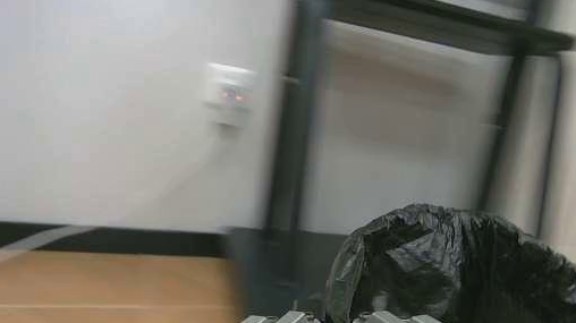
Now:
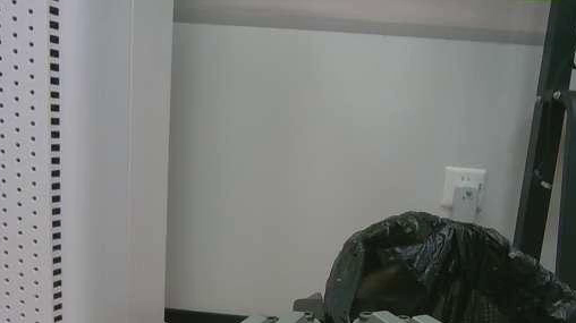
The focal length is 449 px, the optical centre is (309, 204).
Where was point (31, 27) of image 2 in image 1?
out of view
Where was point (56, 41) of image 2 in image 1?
out of view
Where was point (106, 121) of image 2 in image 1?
out of view
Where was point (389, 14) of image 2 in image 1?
out of view
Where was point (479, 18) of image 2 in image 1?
out of view
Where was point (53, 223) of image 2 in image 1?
out of view
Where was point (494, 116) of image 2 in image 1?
[256, 15]
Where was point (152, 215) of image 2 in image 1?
out of view
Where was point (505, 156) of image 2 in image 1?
[266, 58]
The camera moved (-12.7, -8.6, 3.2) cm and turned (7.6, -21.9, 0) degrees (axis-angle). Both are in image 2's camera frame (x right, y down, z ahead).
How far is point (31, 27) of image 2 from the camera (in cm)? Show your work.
Match in image 1: out of view, so can't triangulate
Estimated depth: about 45.2 cm
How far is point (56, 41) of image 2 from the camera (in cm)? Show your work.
Match in image 1: out of view, so can't triangulate
Estimated depth: about 46.5 cm
